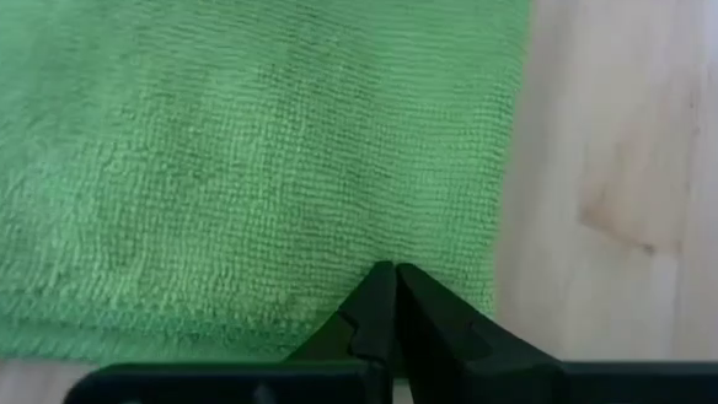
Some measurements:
Distance of the spot at pixel column 430, row 246 from the lens?
=> 10.9 centimeters
The spot at pixel column 462, row 226 is less than 8 centimeters from camera, true? Return a boolean.
=> false
How far off is the spot at pixel column 430, row 246 from the spot at pixel column 295, row 281?
=> 3.8 centimeters
From the viewpoint of this shot, is the spot at pixel column 295, row 281 under 5 centimeters away? Return a boolean.
=> false
The spot at pixel column 41, row 204 — depth?
=> 9.1 centimeters
how far away is the spot at pixel column 153, row 337 from the camera in this shot
=> 9.3 centimeters
